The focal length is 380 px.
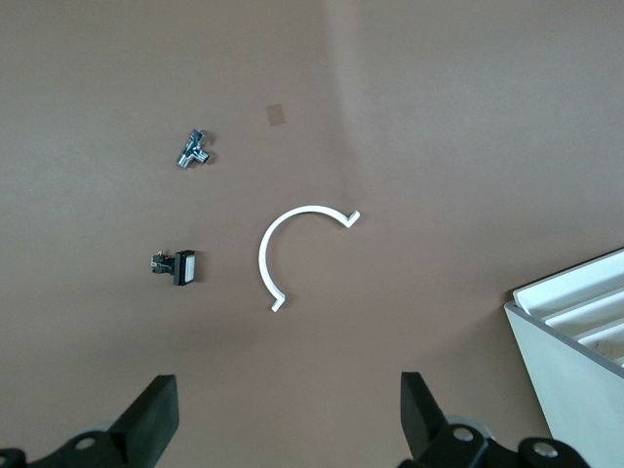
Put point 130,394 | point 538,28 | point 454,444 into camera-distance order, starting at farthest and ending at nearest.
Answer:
point 130,394 > point 538,28 > point 454,444

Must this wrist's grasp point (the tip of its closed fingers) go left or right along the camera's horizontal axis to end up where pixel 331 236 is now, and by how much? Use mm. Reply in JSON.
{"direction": "right", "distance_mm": 36}

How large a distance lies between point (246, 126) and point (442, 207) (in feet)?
1.056

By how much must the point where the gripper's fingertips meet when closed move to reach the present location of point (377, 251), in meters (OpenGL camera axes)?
(0.108, 0.042, -0.424)

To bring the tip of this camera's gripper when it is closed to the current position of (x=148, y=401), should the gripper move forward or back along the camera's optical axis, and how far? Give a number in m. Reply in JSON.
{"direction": "back", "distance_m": 0.036}

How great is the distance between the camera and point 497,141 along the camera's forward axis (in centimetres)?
56.7

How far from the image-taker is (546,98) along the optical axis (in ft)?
1.834

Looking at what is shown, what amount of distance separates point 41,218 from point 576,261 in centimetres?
84.0

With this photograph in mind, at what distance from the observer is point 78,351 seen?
1.997 ft

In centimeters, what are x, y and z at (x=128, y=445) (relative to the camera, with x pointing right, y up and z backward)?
(-5.6, -6.2, -11.3)

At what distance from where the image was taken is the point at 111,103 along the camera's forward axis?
559mm

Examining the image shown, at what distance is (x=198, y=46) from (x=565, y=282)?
2.148 feet

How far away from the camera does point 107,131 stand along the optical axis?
56.4cm

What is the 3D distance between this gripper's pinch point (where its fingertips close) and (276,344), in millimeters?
459

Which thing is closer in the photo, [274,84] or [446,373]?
[274,84]

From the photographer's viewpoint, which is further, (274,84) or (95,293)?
(95,293)

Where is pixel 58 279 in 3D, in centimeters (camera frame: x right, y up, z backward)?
(-40.6, -6.5, -59.4)

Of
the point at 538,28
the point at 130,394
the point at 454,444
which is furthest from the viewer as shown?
the point at 130,394

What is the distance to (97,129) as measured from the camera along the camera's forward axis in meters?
0.563

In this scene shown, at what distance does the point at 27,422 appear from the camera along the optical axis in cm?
62.3

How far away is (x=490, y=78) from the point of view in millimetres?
555

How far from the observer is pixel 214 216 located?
22.89 inches

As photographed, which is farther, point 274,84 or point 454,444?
point 274,84

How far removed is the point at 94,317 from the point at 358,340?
42.6 cm

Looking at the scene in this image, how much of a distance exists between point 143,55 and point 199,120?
122mm

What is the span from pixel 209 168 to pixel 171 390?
18.45 inches

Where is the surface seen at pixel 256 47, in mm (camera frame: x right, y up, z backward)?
(-85, 279, -549)
